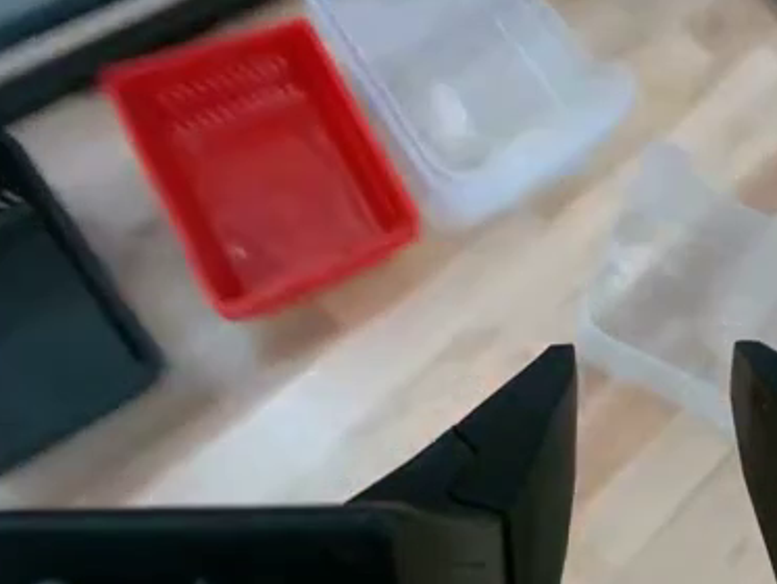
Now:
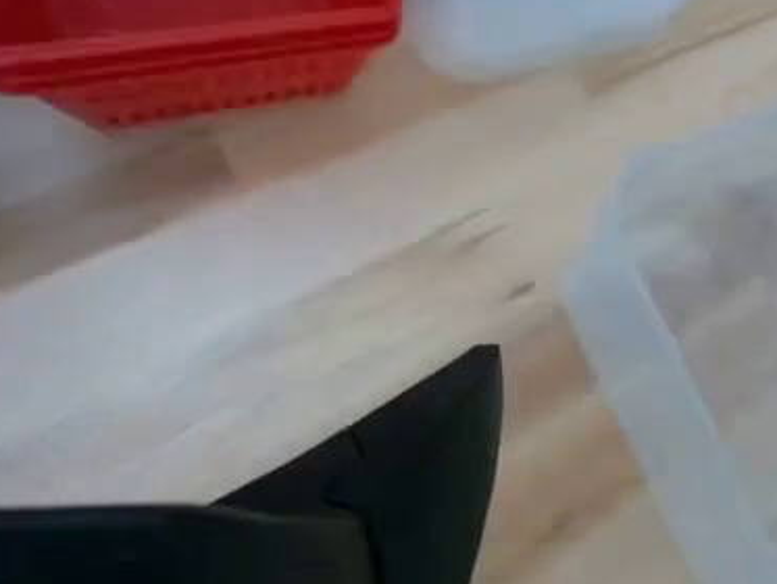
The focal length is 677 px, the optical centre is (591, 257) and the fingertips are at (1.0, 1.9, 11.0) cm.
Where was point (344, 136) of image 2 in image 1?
[398, 287]
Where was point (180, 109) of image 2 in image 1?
[305, 297]
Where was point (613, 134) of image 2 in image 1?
[566, 242]
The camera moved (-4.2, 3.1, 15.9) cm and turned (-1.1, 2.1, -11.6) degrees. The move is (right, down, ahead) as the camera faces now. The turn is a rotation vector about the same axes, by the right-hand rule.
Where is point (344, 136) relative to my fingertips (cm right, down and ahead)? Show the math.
Match in image 1: (398, 287)
Lens distortion: small
Corrected for the turn = (398, 287) rotated by (1.1, -2.1, 11.6) degrees = (370, 232)
Disparity in y = 232 − 136 = 96 px
Pixels from centre = 232 − 257 = -25 px
Depth = (focal length × move down − pixels from centre × move ahead) ÷ disparity = (677 × 3.1 − (-25) × 15.9) ÷ 96 = (2098.7 − (-397.5)) ÷ 96 = 2496.2 ÷ 96 = 26.0 cm
Right of the camera = (x − centre x) × depth ÷ focal length = (344 − 591) × 26.0 ÷ 677 = -9.5 cm
Down from the camera = (y − centre y) × depth ÷ focal length = (136 − 257) × 26.0 ÷ 677 = -4.6 cm
Offset = (right, down, depth) − fingertips = (-9.5, -4.6, 26.0) − (1.0, 1.9, 11.0) = (-10.5, -6.5, 15.0) cm
Between the fingers? no
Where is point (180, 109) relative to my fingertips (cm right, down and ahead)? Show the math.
Match in image 1: (305, 297)
Lens distortion: small
Corrected for the turn = (305, 297) rotated by (1.1, -2.1, 11.6) degrees = (275, 223)
Disparity in y = 223 − 109 = 114 px
Pixels from centre = 223 − 257 = -34 px
Depth = (focal length × move down − pixels from centre × move ahead) ÷ disparity = (677 × 3.1 − (-34) × 15.9) ÷ 114 = (2098.7 − (-540.6)) ÷ 114 = 2639.3 ÷ 114 = 23.2 cm
Right of the camera ≈ -14.3 cm
Down from the camera ≈ -5.1 cm
Offset = (right, down, depth) − fingertips = (-14.3, -5.1, 23.2) − (1.0, 1.9, 11.0) = (-15.3, -7.0, 12.2) cm
Between the fingers? no
